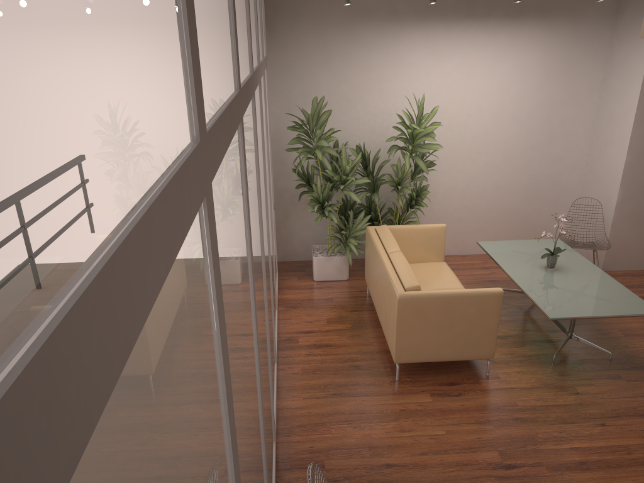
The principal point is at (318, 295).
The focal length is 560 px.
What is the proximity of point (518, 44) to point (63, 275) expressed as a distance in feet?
23.0

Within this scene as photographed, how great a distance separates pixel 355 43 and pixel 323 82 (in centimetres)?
54

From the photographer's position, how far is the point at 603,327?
549 centimetres

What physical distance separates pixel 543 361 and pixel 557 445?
1.15 meters

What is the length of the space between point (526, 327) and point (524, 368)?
2.60 ft

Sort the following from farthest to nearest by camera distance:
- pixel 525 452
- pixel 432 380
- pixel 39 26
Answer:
pixel 432 380 > pixel 525 452 > pixel 39 26

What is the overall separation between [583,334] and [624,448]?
1.68 metres

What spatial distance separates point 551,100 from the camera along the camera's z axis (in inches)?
260

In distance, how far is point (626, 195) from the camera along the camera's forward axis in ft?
21.0

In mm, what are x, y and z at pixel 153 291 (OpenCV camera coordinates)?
(-181, -4, 612)

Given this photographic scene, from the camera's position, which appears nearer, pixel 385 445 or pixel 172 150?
pixel 172 150

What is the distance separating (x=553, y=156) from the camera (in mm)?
6882

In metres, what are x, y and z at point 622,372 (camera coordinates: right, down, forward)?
(2.61, 0.66, 4.77)

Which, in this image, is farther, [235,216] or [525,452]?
[525,452]

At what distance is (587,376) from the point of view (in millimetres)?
4724

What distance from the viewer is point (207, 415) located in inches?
39.3

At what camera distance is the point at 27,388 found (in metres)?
0.31

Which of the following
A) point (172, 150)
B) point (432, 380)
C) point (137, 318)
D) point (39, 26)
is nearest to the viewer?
point (39, 26)

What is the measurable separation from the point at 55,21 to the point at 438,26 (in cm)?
661

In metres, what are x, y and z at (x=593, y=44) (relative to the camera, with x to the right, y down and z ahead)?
(3.16, -2.88, 6.36)

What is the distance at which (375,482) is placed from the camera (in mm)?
3639

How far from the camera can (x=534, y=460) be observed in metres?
3.80

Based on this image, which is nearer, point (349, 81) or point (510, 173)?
point (349, 81)
